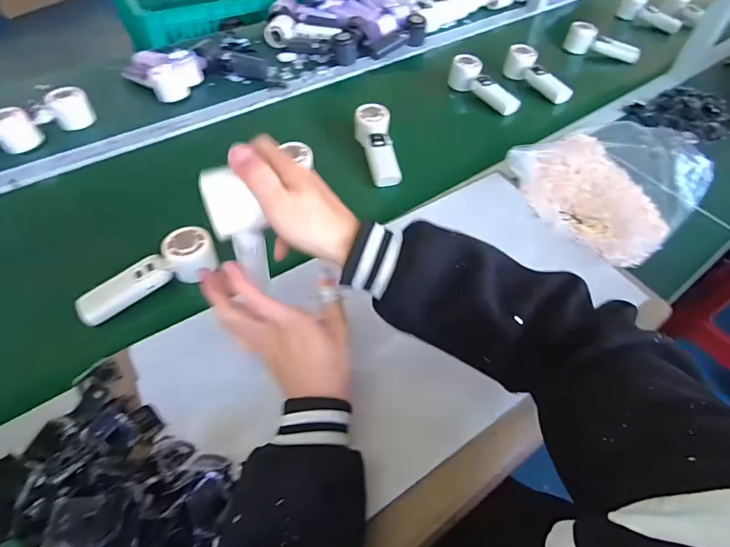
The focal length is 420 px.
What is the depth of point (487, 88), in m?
0.851
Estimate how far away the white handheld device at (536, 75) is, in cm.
91.0
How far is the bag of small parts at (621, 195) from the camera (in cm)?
67.7
